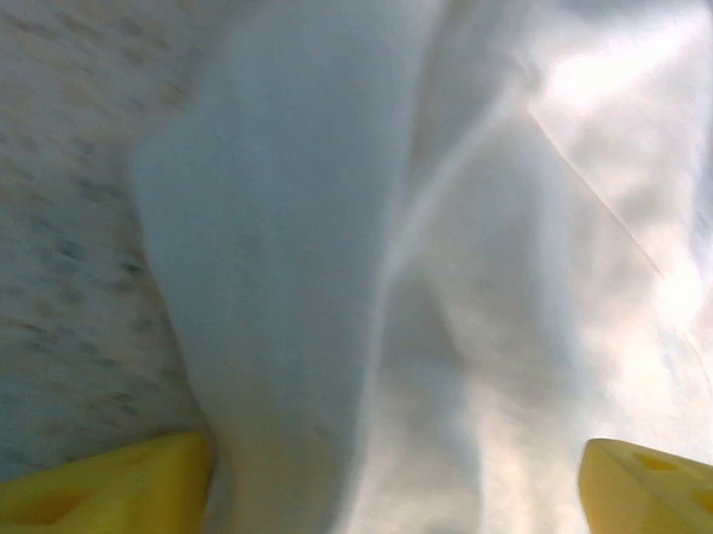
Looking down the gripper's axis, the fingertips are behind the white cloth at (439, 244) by 2.9 cm.
